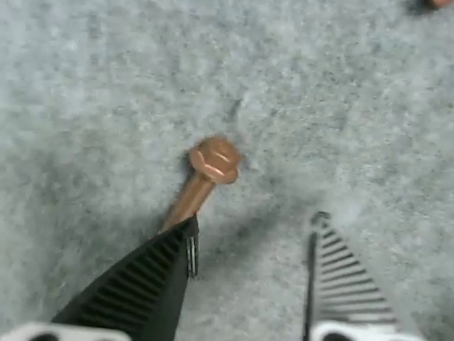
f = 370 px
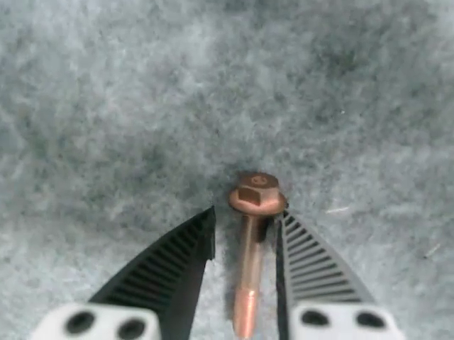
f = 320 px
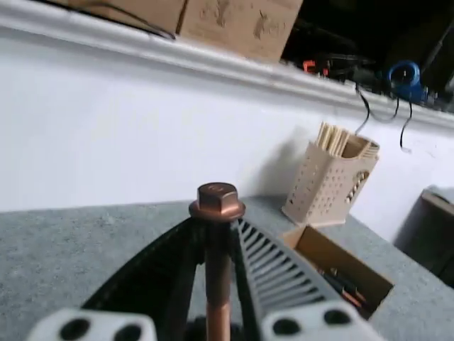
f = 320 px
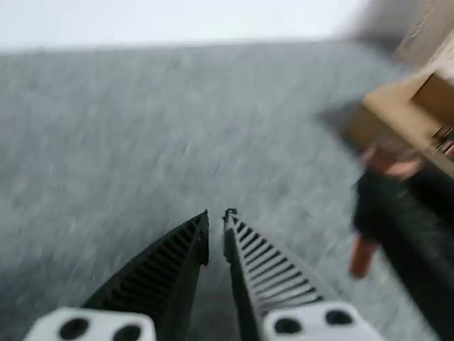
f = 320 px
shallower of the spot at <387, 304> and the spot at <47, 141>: The spot at <387, 304>.
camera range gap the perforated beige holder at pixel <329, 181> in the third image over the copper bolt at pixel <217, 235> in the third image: 46.5 centimetres.
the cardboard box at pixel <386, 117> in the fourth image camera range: 30.9 centimetres.
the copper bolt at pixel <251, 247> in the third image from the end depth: 11.6 centimetres.
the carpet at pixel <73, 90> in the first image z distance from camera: 14.7 centimetres.
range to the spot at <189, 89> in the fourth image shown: 36.8 centimetres.
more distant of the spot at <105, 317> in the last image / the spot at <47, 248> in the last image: The spot at <47, 248> in the last image.
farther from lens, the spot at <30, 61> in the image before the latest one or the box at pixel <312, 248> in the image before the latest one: The box at pixel <312, 248> in the image before the latest one.
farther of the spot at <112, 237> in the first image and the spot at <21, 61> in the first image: The spot at <112, 237> in the first image.
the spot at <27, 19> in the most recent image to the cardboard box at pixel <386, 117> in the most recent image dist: 37.8 centimetres.
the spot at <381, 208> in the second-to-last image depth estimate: 98.8 centimetres.
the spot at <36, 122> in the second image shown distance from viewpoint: 11.3 centimetres.
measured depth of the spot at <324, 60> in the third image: 62.9 centimetres.
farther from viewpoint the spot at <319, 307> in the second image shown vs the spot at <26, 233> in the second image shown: The spot at <26, 233> in the second image shown.
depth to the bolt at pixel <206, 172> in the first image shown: 14.1 centimetres.
